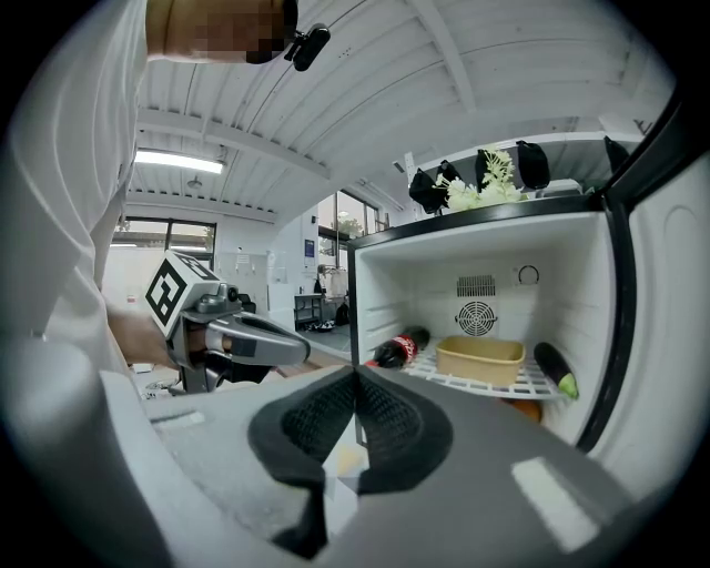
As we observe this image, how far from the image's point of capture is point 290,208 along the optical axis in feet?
10.292

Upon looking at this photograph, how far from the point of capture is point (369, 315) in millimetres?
323

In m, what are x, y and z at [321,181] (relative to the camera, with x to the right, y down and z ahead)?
(-0.527, -1.556, 2.320)

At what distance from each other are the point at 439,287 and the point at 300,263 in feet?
12.679

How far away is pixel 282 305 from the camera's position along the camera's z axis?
3423 millimetres

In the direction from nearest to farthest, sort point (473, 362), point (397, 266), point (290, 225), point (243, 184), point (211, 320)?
point (211, 320)
point (473, 362)
point (397, 266)
point (243, 184)
point (290, 225)

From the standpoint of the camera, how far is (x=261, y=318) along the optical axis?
19.6 centimetres

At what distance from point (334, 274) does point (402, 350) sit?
4128 millimetres

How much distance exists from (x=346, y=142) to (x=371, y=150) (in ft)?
1.029

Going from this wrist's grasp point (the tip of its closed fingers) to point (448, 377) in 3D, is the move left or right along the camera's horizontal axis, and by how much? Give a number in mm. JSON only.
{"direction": "right", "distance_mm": 174}

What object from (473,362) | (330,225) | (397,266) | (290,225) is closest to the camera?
(473,362)

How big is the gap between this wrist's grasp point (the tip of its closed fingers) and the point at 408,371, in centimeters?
25.2

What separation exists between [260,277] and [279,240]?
973 millimetres

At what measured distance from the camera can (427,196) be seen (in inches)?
31.07

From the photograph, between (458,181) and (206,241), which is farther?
(206,241)

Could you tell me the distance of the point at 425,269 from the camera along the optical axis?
1.400ft

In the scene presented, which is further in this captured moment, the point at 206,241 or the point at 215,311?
the point at 206,241

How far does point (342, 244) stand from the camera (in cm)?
503.8

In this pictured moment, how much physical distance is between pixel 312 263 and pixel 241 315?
4.124 metres

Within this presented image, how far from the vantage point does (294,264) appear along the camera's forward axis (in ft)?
12.533

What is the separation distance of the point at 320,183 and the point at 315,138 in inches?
31.43

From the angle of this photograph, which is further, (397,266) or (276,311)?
(276,311)

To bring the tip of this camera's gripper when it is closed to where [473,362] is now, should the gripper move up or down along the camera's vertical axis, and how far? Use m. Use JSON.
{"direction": "down", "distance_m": 0.081}

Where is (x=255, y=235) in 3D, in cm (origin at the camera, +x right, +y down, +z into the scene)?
(-219.4, -102.8, 329.9)

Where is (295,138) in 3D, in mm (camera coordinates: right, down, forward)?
(-708, -1712, 1557)

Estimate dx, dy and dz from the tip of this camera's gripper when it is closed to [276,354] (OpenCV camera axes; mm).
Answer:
(-70, 18, 41)

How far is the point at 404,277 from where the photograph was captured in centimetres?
42.6
